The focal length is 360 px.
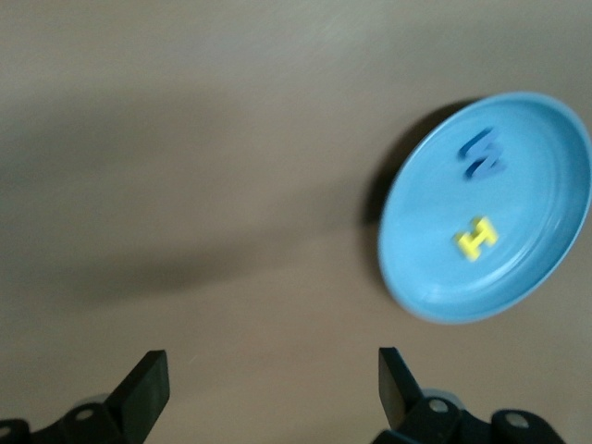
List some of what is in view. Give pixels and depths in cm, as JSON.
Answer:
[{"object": "round blue plastic plate", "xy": [518, 287], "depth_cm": 33.5}]

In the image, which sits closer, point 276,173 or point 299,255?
point 276,173

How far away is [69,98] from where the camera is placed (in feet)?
0.72

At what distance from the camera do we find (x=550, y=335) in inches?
15.93

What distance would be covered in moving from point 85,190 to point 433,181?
25.9 centimetres

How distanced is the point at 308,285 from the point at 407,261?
8.7 cm

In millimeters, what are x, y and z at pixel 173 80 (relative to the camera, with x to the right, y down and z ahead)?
(-80, -91, 228)

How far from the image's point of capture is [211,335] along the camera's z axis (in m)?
0.30

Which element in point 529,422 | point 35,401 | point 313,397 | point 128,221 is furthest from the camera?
point 313,397

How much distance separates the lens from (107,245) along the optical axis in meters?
0.26

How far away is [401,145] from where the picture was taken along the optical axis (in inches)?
10.95

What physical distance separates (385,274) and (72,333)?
0.25 metres

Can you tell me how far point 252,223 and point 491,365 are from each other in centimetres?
32.6

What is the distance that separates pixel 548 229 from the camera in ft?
1.07

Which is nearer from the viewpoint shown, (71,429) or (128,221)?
(71,429)

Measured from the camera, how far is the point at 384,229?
0.27 m

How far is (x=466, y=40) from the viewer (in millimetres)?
260

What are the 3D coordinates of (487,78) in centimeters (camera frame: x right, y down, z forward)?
(14.7, -11.2, 27.4)
